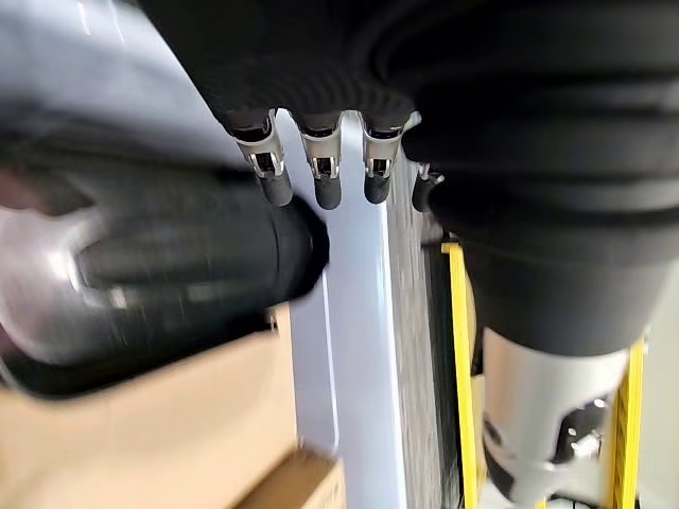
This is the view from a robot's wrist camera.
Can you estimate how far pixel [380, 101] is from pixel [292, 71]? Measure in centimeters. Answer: Around 2.1 cm.
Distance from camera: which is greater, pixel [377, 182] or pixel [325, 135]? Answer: Pixel [377, 182].
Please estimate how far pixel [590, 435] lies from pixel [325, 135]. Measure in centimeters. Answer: Around 13.7 cm.
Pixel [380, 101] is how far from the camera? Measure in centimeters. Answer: Around 7.8 cm.
